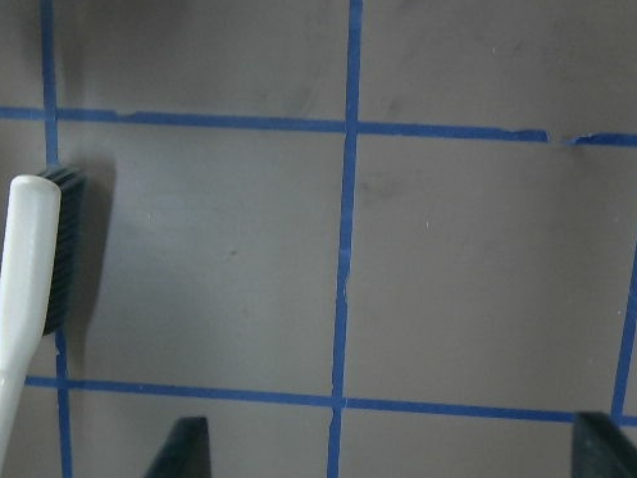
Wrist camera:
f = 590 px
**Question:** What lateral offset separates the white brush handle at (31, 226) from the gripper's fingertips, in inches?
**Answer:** 9.6 in to the left

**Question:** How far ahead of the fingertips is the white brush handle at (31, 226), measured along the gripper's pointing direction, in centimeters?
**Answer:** 28.2 cm

